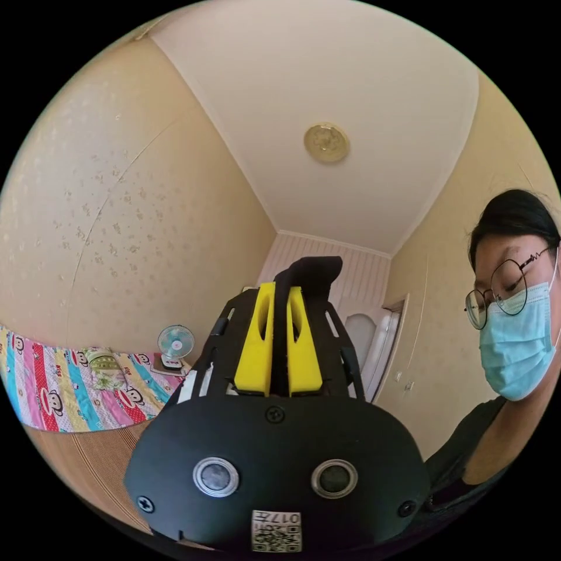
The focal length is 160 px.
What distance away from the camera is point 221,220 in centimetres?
193.0

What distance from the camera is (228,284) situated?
2426 mm

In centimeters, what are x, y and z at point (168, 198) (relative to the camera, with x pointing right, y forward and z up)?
(-108.5, 118.6, 81.2)

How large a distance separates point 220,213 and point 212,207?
151 mm

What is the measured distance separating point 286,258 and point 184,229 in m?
2.009

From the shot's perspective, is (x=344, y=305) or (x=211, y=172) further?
(x=344, y=305)

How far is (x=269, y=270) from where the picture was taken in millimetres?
3180

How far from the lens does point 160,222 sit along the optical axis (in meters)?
1.204

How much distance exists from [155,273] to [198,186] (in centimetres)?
101.6

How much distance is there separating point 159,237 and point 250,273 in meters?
1.792

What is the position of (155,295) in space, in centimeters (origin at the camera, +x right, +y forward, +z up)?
(-128.8, 135.2, -9.9)

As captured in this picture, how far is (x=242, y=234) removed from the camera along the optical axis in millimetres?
2401

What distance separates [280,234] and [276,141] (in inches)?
77.67

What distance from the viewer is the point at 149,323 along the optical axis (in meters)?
1.340

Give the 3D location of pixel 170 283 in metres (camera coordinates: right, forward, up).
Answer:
(-1.195, 1.496, 0.031)

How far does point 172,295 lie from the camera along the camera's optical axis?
1.548 meters

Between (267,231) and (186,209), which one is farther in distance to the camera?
(267,231)

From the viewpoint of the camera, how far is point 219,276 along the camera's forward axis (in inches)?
86.31

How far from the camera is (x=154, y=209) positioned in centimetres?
110.3

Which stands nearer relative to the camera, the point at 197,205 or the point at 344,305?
the point at 197,205

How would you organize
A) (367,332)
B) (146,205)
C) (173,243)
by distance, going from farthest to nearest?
(367,332) > (173,243) > (146,205)

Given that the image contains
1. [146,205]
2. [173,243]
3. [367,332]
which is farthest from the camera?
[367,332]

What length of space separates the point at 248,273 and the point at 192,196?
1644 millimetres
